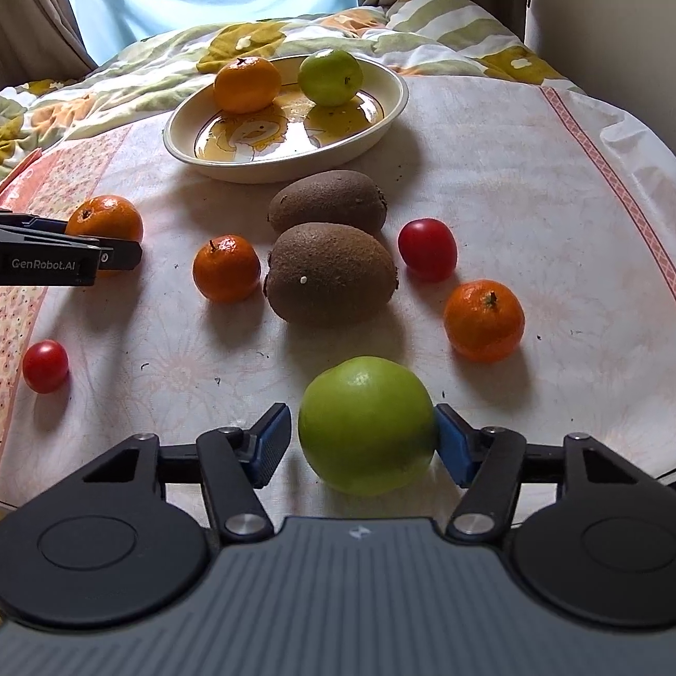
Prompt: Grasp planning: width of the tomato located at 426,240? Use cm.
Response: ~2.9 centimeters

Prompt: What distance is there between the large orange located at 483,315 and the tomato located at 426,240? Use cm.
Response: ~5.4 centimeters

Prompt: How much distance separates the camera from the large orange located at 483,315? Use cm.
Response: ~16.5 centimeters

